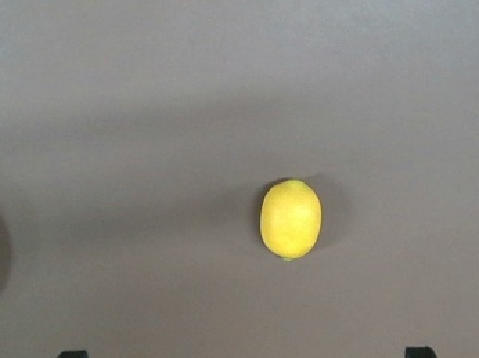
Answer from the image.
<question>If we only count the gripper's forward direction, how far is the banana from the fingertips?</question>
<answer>not found</answer>
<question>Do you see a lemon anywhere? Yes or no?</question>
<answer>yes</answer>
